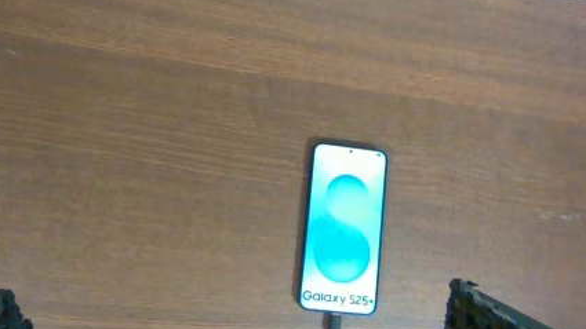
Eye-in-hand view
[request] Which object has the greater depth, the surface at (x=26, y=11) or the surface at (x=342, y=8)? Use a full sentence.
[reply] Of the surface at (x=26, y=11) and the surface at (x=342, y=8), the one with the larger depth is the surface at (x=342, y=8).
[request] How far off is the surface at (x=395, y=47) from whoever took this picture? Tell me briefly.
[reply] The surface at (x=395, y=47) is at a depth of 48 cm.
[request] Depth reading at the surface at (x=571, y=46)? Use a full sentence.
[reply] From where the picture was taken, the surface at (x=571, y=46) is about 54 cm away.
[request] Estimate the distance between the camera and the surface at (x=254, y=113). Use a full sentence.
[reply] In camera coordinates, the surface at (x=254, y=113) has a depth of 44 cm.
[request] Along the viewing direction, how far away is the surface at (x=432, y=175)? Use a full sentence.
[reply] In this image, the depth of the surface at (x=432, y=175) is roughly 48 cm.
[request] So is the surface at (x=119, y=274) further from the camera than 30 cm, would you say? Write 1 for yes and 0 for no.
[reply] 1
